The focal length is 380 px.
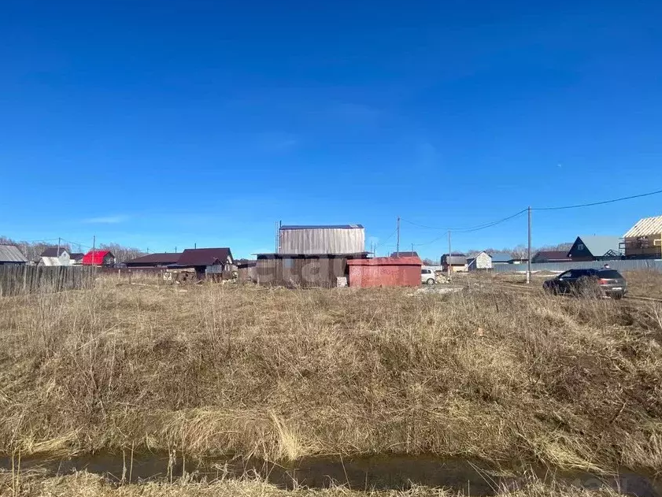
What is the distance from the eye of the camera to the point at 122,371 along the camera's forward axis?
7125 millimetres

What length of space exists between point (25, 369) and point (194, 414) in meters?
3.75

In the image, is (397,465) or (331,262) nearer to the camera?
(397,465)

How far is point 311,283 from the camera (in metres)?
28.5

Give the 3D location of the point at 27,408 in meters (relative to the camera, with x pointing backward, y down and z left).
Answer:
(-5.96, 2.63, 4.97)

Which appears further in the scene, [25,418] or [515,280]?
[515,280]

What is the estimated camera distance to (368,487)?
15.1 feet

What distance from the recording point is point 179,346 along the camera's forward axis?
826 cm

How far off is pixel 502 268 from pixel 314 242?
1945 inches

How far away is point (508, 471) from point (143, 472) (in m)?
4.87

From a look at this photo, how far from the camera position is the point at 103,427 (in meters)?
5.84

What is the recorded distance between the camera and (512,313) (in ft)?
33.1

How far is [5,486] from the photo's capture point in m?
3.52

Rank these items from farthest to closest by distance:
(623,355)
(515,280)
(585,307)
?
1. (515,280)
2. (585,307)
3. (623,355)

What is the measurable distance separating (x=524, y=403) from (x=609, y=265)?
4925cm

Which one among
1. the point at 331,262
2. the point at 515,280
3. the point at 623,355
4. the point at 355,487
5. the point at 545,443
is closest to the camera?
the point at 355,487

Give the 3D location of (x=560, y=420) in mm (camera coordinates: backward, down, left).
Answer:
(-6123, 2743, -3605)

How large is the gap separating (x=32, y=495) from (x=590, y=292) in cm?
1528

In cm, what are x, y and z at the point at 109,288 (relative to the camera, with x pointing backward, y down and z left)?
(-2245, 247, 1337)

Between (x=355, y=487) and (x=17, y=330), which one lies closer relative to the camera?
(x=355, y=487)

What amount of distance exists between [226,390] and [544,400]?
5538 mm

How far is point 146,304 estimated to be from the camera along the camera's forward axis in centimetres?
1527

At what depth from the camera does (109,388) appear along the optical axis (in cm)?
657
